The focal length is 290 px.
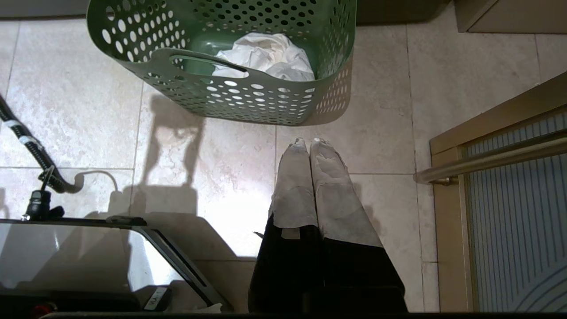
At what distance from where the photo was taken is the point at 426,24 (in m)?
0.722

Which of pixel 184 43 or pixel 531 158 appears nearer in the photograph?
pixel 531 158

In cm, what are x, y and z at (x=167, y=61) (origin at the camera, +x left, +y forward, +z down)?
(15.1, 37.1, -12.7)

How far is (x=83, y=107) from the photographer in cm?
68.6

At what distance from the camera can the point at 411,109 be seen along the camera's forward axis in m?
0.687

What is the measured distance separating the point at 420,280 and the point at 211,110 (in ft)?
1.929

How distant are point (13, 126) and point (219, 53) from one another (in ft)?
1.644

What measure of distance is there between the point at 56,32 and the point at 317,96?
0.715 meters

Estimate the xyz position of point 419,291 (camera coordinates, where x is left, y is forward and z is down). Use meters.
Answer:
(-0.299, 0.628, 0.291)

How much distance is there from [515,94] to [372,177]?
417mm

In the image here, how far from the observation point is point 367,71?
0.703 m

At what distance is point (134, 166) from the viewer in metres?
0.662

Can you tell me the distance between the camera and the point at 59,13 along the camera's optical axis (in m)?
0.692

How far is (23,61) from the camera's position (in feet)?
2.315

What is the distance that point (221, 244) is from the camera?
0.632 metres

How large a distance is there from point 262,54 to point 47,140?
1.786 ft

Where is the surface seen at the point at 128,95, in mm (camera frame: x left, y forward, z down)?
(377, 692, -156)

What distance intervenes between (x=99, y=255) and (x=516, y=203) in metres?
0.622

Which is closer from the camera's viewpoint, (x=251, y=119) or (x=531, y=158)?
(x=531, y=158)

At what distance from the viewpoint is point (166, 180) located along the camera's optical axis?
656 millimetres
